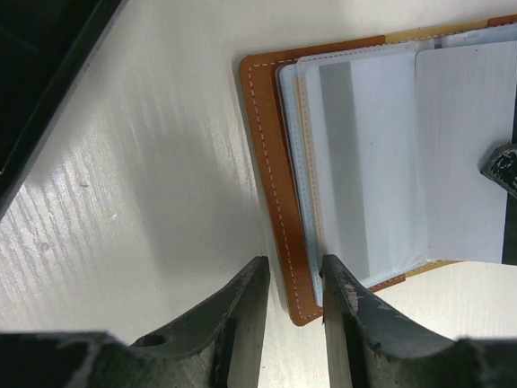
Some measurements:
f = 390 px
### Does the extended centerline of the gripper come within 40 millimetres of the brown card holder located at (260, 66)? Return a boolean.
False

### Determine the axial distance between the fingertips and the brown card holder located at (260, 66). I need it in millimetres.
37

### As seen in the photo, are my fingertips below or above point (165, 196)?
Below

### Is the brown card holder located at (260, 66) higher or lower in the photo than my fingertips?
Higher

